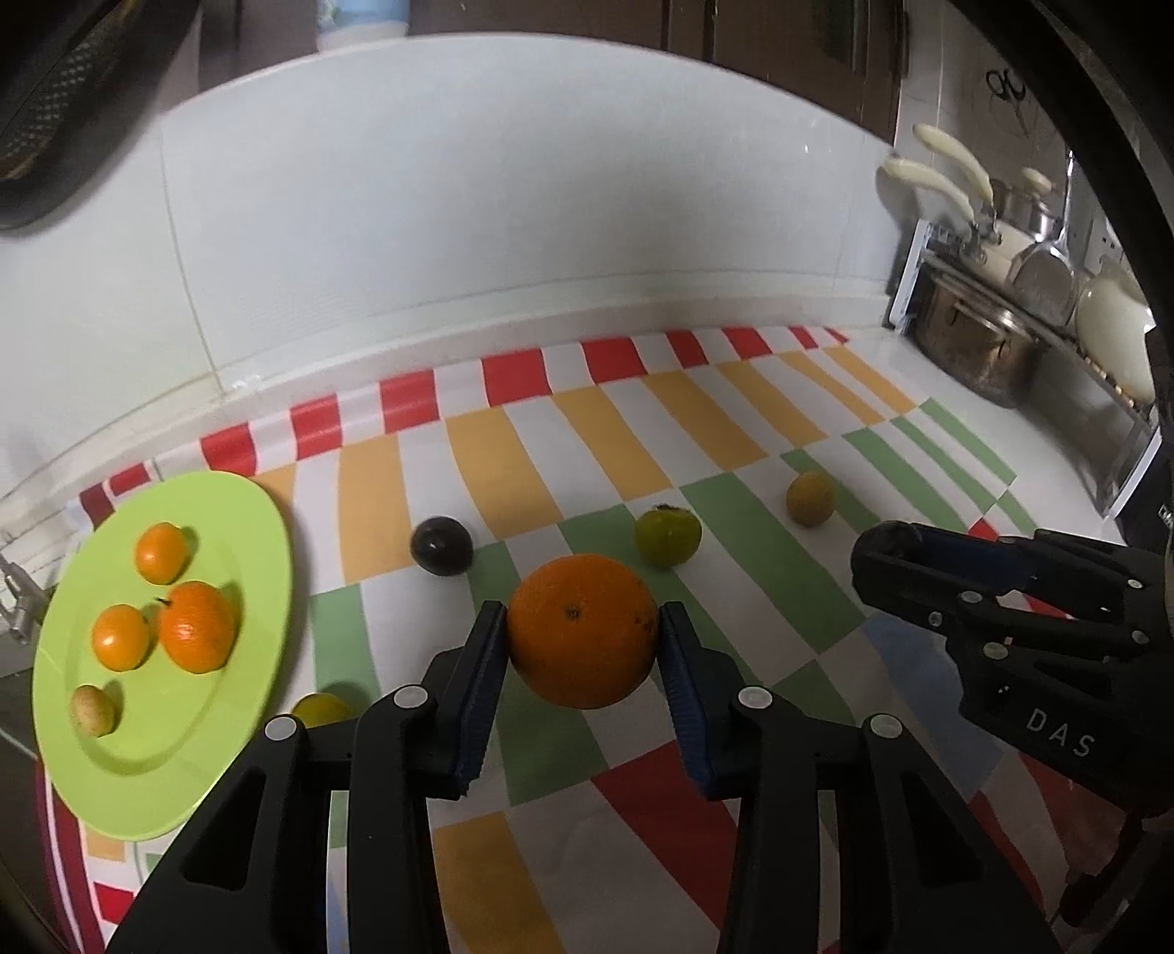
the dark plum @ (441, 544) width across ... 0.028 metres
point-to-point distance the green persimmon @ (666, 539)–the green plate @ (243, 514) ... 0.217 metres
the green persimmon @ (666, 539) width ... 0.030 metres
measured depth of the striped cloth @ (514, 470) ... 0.245 metres
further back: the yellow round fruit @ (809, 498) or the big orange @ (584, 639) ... the yellow round fruit
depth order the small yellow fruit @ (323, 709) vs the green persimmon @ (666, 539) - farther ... the green persimmon
